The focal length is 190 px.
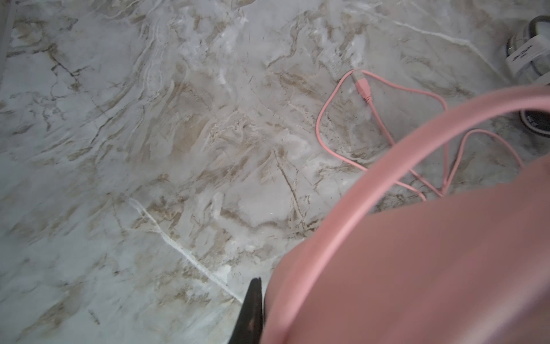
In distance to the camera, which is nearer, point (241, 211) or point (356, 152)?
point (241, 211)

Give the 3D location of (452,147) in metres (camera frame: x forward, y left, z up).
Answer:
(0.294, -0.276, 0.048)

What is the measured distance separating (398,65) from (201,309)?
1.402ft

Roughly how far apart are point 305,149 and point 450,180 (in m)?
0.218

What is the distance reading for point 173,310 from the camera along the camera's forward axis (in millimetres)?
208

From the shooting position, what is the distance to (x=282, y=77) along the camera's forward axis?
28.1cm

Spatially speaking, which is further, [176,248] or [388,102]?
[388,102]

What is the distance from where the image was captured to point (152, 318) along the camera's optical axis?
0.204 m

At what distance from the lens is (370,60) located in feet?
1.007

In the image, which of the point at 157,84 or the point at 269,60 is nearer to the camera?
the point at 157,84

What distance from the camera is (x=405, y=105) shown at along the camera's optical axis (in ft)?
0.977

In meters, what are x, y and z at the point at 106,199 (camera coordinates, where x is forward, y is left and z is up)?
(0.221, 0.188, -0.020)

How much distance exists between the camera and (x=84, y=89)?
0.794 ft

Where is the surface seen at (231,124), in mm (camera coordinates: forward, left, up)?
(257, 54, 70)

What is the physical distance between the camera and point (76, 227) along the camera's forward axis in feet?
0.695

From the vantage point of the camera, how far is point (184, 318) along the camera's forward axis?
0.207 metres

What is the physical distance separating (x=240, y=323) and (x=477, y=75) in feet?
1.624

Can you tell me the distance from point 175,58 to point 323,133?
226 millimetres

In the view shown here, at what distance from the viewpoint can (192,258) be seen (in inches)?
8.65

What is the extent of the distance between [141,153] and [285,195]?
0.183m

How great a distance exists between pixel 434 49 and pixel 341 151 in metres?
0.255
